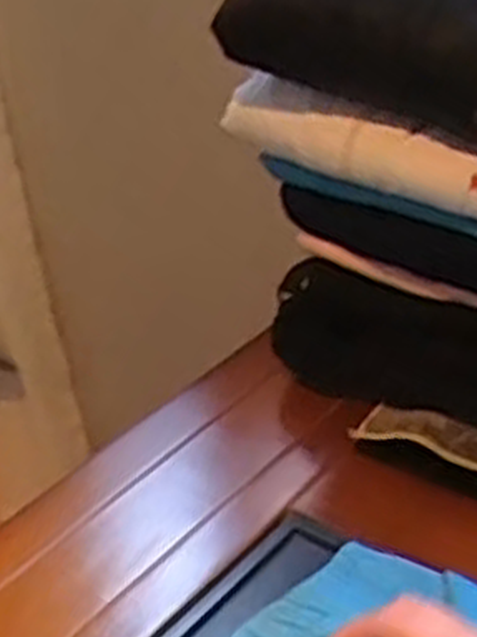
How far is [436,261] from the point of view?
25.39 inches

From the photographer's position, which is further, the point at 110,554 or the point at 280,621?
the point at 110,554

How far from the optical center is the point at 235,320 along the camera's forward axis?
1182 millimetres

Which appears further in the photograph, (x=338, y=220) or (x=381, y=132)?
(x=338, y=220)

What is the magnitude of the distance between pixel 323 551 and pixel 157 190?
0.541m

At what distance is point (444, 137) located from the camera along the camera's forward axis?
1.972ft

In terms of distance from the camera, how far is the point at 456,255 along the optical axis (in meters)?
0.630

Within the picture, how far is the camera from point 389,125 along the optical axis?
607 millimetres

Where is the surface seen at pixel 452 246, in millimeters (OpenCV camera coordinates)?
(125, -42, 628)

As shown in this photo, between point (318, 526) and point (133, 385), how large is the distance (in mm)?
680

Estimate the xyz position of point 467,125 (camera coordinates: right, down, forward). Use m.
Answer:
(0.125, -0.104, 0.588)

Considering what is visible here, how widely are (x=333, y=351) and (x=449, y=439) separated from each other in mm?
97

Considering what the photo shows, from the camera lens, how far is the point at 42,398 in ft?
3.876

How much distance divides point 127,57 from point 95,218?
0.779 feet

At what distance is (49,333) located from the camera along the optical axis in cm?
115.7

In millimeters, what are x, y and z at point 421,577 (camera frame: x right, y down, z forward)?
(101, 144, 589)

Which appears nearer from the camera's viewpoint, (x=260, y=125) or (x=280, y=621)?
(x=280, y=621)

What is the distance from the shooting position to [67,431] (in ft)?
3.932

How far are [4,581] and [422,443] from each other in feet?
0.889

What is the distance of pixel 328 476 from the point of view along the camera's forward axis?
2.235 ft

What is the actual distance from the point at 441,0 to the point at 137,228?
2.114 ft
